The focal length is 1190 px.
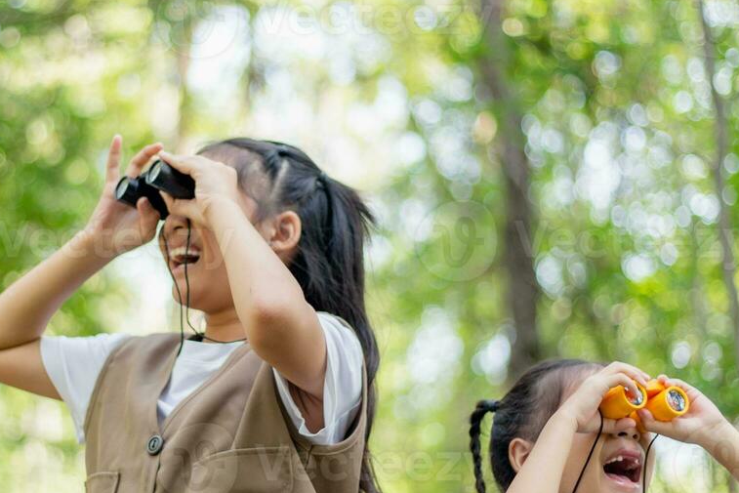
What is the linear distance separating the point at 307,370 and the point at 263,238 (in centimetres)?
29

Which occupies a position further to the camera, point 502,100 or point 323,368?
point 502,100

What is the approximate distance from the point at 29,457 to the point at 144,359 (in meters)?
18.0

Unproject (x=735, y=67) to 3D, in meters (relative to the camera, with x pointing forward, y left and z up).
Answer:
(5.03, -1.48, 0.73)

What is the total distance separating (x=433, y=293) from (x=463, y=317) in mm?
735

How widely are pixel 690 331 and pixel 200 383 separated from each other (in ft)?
17.8

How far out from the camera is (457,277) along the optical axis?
10597mm

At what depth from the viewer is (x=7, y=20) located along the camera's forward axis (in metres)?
5.93

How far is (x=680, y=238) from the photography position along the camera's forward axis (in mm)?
6628

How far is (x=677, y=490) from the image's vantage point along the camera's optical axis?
4952 mm

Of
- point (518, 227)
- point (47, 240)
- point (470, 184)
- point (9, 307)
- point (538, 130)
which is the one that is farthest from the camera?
point (470, 184)

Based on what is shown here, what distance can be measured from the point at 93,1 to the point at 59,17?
248 millimetres

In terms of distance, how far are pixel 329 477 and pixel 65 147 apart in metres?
4.40

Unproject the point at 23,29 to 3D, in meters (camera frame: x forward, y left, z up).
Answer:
(6.04, 1.78, 1.12)

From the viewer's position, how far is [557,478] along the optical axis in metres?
2.07

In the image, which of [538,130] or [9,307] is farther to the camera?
[538,130]

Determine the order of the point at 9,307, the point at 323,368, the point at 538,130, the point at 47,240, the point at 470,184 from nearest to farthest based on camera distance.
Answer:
the point at 323,368 < the point at 9,307 < the point at 47,240 < the point at 538,130 < the point at 470,184

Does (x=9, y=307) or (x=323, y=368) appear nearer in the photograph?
(x=323, y=368)

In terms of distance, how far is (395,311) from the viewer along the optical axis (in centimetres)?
1087

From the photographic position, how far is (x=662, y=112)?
23.7ft

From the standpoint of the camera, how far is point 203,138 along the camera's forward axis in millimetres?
12523

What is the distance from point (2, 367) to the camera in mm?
2456

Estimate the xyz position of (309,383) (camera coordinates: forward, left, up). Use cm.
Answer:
(201, 10, -23)
